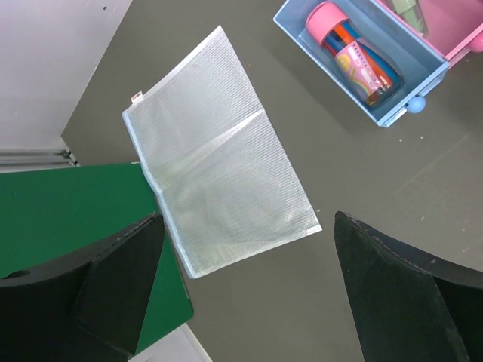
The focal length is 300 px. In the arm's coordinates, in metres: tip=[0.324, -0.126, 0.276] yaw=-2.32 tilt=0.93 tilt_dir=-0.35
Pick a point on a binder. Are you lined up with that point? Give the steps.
Binder: pixel (68, 211)
Spot straight below the gripper: (343, 189)
Error right in the picture ≈ -0.334 m
Error up in the picture ≈ -0.030 m
Picture right, in the arm's axes = (cos(yaw), sin(yaw)) = (cos(-2.32), sin(-2.32)) = (-0.681, -0.732)
Picture up, in the arm's axes = (-sin(yaw), cos(yaw)) = (0.732, -0.681)
Move = error right * picture right + error up * picture up = -0.334 * (-0.681, -0.732) + (-0.030) * (0.732, -0.681) = (0.205, 0.265) m
New position = tip + move = (0.324, -0.126) + (0.205, 0.265) = (0.529, 0.139) m
Length of the move = sqrt(0.205^2 + 0.265^2) = 0.335 m
Lined up (within 0.02 m)? 0.335 >= 0.02, so no
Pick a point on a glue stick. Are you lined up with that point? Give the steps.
Glue stick: pixel (351, 49)
Spot straight below the gripper: (343, 189)
Error right in the picture ≈ 0.017 m
Error up in the picture ≈ 0.154 m
Picture right, in the arm's axes = (cos(yaw), sin(yaw)) = (cos(-2.32), sin(-2.32)) = (-0.681, -0.732)
Picture up, in the arm's axes = (-sin(yaw), cos(yaw)) = (0.732, -0.681)
Move = error right * picture right + error up * picture up = 0.017 * (-0.681, -0.732) + 0.154 * (0.732, -0.681) = (0.101, -0.117) m
New position = tip + move = (0.324, -0.126) + (0.101, -0.117) = (0.425, -0.243) m
Length of the move = sqrt(0.101^2 + (-0.117)^2) = 0.155 m
Lined up (within 0.02 m)? 0.155 >= 0.02, so no
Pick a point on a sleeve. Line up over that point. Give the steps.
Sleeve: pixel (219, 151)
Spot straight below the gripper: (343, 189)
Error right in the picture ≈ -0.184 m
Error up in the picture ≈ 0.054 m
Picture right, in the arm's axes = (cos(yaw), sin(yaw)) = (cos(-2.32), sin(-2.32)) = (-0.681, -0.732)
Picture up, in the arm's axes = (-sin(yaw), cos(yaw)) = (0.732, -0.681)
Move = error right * picture right + error up * picture up = -0.184 * (-0.681, -0.732) + 0.054 * (0.732, -0.681) = (0.165, 0.098) m
New position = tip + move = (0.324, -0.126) + (0.165, 0.098) = (0.489, -0.028) m
Length of the move = sqrt(0.165^2 + 0.098^2) = 0.192 m
Lined up to begin with (within 0.02 m)? 0.192 >= 0.02, so no
